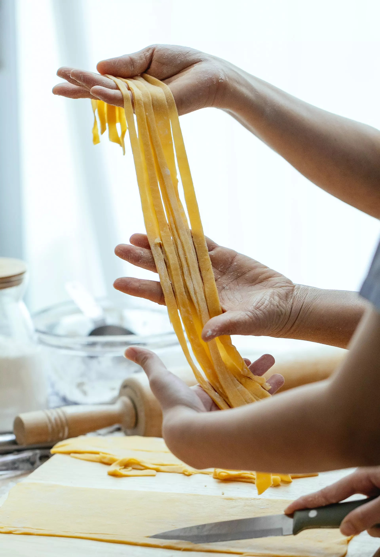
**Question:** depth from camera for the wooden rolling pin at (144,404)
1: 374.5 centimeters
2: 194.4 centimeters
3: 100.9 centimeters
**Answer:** 3: 100.9 centimeters

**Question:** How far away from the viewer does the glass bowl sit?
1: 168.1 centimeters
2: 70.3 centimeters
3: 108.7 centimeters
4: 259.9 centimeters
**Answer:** 3: 108.7 centimeters

